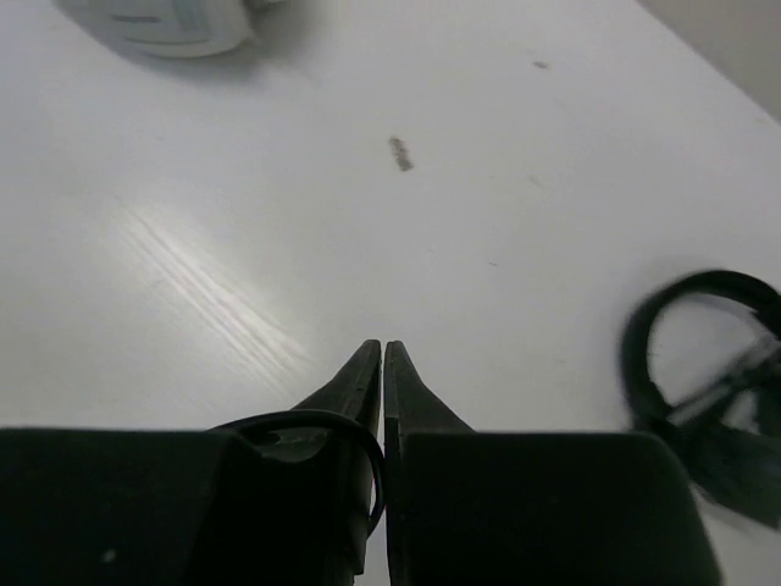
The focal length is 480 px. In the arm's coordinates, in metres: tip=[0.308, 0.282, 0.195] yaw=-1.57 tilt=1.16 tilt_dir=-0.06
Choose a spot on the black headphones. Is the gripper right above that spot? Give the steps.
Black headphones: at (734, 463)
Going straight down, the gripper lands at: (359, 395)
Gap right in the image ≈ 0.248 m
Gap up in the image ≈ -0.046 m
Image right, in the arm's axes = (cos(yaw), sin(yaw)) = (cos(-1.57), sin(-1.57)) = (0.001, -1.000)
Image up, in the arm's axes = (-sin(yaw), cos(yaw)) = (1.000, 0.001)
Move = gap right × image right + gap up × image up = 0.248 × (0.001, -1.000) + (-0.046) × (1.000, 0.001) = (-0.046, -0.248) m
Goal = tip + move = (0.308, 0.282) + (-0.046, -0.248) = (0.262, 0.034) m
Length of the move = √((-0.046)² + (-0.248)²) = 0.252 m
Lined up (within 0.02 m)? 0.252 ≥ 0.02, so no
